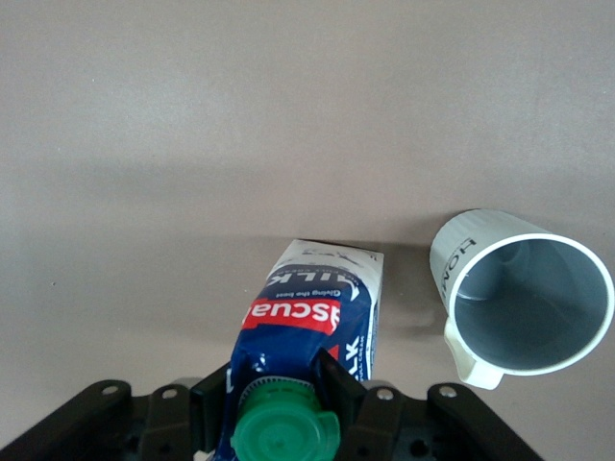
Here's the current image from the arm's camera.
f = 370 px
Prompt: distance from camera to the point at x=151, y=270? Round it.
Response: The distance between the lens and the point at x=151, y=270 is 34 centimetres.

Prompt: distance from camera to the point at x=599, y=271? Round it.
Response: The distance between the lens and the point at x=599, y=271 is 19 centimetres.

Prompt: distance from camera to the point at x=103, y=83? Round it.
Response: The distance between the lens and the point at x=103, y=83 is 31 centimetres.

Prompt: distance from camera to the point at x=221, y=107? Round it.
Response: The distance between the lens and the point at x=221, y=107 is 30 centimetres.

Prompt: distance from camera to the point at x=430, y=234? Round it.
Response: The distance between the lens and the point at x=430, y=234 is 29 centimetres.

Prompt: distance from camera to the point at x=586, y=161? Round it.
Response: The distance between the lens and the point at x=586, y=161 is 26 centimetres.

